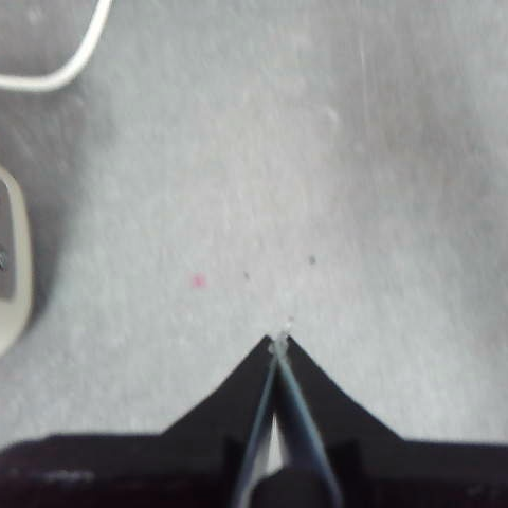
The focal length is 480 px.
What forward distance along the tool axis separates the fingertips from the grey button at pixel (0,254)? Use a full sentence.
The grey button at pixel (0,254) lies ahead of the gripper tips, along the gripper axis, by 16.1 centimetres.
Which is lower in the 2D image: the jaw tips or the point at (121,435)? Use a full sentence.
The point at (121,435) is lower in the 2D image.
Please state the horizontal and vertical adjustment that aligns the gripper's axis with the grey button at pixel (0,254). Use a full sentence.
The alignment correction needed for the grey button at pixel (0,254) in the end effector's frame is 17.5 centimetres left and 3.6 centimetres down.
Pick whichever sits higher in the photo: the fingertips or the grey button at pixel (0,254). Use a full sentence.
The grey button at pixel (0,254) is higher in the photo.
